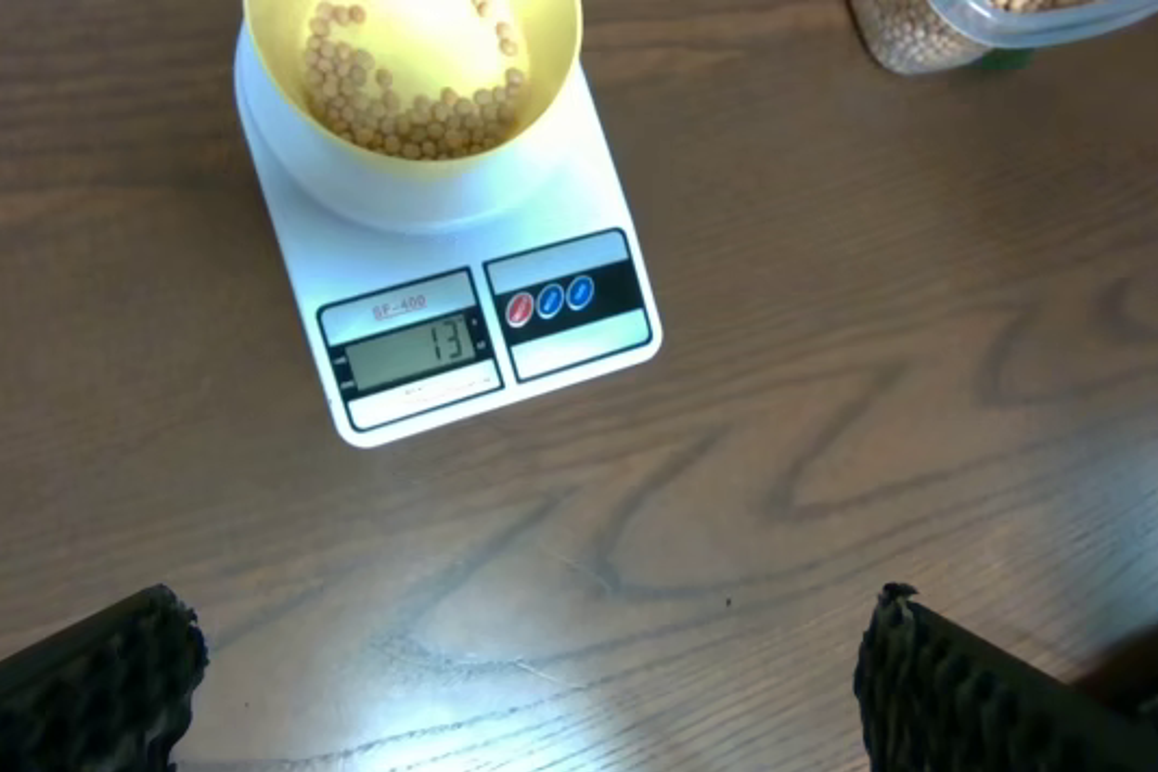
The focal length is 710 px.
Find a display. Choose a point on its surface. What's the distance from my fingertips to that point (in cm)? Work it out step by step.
Where the fingertips would meet: at (529, 639), depth ≈ 9.5 cm
Display: at (413, 350), depth ≈ 30.2 cm
Forward = object depth - fingertip depth = 30.2 - 9.5 = 20.7 cm
Right of the fingertips ≈ -5.2 cm
Down from the fingertips ≈ -5.1 cm
Total distance = sqrt(forward^2 + right^2 + down^2) = sqrt(20.7^2 + (-5.2)^2 + (-5.1)^2) = 21.9 cm
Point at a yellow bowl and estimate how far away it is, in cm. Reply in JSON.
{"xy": [428, 40], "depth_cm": 29.1}
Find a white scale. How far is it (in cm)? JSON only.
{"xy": [475, 315], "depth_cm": 30.8}
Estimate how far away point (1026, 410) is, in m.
0.381
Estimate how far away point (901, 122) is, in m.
0.385
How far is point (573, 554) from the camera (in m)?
0.326
